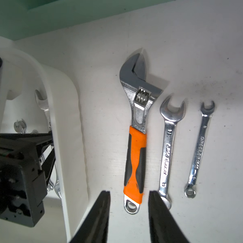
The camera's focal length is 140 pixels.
fingertips to the orange-handled adjustable wrench located at <136, 151> (centimetres):
8.2
